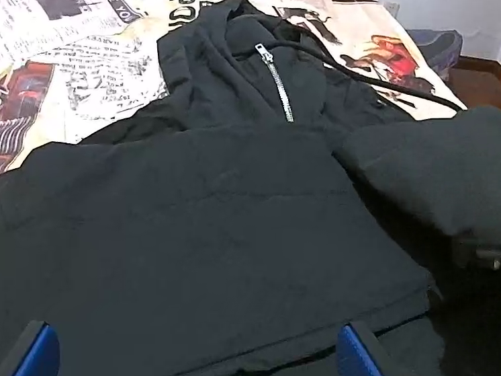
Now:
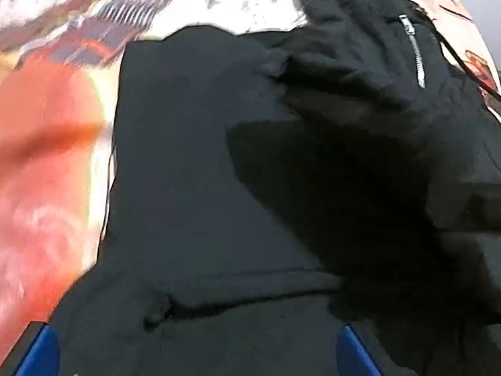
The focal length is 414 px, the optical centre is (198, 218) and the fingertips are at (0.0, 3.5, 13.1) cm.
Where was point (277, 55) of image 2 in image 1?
[120, 150]
